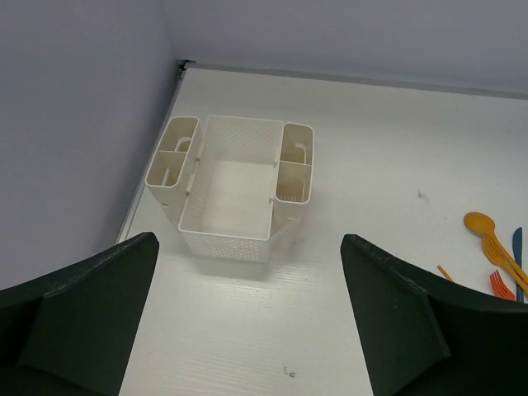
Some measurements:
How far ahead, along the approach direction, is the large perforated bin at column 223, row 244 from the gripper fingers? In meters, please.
0.153 meters

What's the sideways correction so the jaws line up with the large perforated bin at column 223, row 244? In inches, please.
Left by 1.8 inches

